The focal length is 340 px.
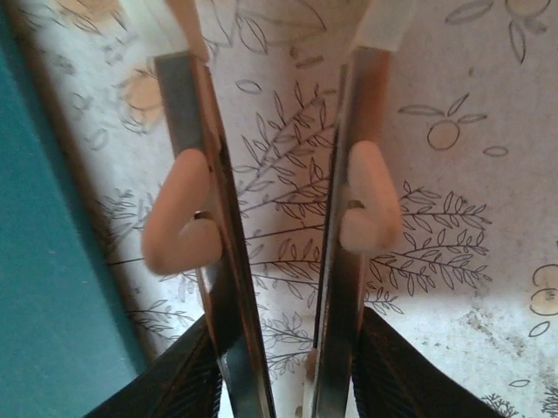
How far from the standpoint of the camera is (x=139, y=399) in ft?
0.175

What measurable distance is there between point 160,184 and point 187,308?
0.045 meters

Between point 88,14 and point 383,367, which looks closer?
point 383,367

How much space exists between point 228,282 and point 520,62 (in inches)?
3.57

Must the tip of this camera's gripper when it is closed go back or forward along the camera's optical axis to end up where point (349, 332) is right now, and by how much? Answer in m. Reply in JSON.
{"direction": "back", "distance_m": 0.019}

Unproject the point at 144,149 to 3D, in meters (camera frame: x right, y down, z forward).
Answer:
(-0.044, -0.020, 0.109)

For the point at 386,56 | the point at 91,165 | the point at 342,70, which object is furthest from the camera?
the point at 91,165

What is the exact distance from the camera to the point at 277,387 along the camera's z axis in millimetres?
122

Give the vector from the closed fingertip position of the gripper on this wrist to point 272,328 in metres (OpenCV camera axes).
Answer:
(-0.005, 0.008, 0.021)

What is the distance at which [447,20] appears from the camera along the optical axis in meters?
0.086

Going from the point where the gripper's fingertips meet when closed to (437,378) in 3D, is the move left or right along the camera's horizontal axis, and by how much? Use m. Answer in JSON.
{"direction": "right", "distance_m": 0.025}

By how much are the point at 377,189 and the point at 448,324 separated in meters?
0.068

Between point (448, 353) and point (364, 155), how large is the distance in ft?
0.259

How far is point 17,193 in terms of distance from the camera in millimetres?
118

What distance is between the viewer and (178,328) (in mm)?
124

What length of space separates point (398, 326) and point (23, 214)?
0.134 meters

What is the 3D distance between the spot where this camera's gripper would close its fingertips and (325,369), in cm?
2.0

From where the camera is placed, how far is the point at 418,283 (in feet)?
0.340

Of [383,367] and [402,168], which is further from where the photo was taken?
[402,168]

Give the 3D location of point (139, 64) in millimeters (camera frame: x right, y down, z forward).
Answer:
(-43, -45, 103)

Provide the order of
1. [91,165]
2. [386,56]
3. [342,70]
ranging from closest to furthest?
[386,56] < [342,70] < [91,165]

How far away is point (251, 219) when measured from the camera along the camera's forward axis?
10.9 cm

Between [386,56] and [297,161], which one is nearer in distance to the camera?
[386,56]

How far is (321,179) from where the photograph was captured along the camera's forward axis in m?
0.102

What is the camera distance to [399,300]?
0.348 feet

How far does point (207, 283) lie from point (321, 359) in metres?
0.032

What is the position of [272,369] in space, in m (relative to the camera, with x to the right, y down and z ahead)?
(-0.003, 0.056, 0.121)
